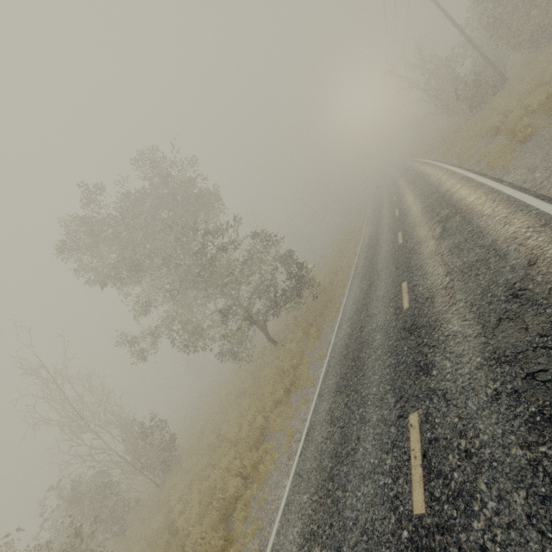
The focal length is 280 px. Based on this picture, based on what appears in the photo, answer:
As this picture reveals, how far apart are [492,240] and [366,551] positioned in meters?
6.75

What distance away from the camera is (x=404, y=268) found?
9.84 meters

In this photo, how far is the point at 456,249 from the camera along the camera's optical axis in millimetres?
7730

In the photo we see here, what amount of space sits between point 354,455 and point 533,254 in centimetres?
505

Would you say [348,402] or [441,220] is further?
[441,220]

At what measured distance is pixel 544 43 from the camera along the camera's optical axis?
1814cm

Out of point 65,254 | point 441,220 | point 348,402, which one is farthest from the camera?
point 65,254

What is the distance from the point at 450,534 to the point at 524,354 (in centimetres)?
248

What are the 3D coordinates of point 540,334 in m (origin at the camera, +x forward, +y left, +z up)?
(3.92, -3.75, -0.83)

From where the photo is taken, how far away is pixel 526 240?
5.68 meters

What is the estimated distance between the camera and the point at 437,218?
10.9m

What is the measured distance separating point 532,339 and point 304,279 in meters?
13.1

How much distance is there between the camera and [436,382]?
15.7 ft

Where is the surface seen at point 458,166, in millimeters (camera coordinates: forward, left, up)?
(14805, -9785, 5899)

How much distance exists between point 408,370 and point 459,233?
5.11 meters

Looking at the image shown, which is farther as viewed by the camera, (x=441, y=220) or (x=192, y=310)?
(x=192, y=310)

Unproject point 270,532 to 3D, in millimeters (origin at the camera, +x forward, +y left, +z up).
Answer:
(5918, 120, -5502)

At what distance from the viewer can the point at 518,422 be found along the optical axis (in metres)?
3.30

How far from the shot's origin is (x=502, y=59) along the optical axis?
23984 mm

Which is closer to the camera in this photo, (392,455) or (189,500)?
(392,455)

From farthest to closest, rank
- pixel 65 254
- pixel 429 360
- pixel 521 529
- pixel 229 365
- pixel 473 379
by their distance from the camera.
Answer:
1. pixel 229 365
2. pixel 65 254
3. pixel 429 360
4. pixel 473 379
5. pixel 521 529

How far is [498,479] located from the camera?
9.98 ft
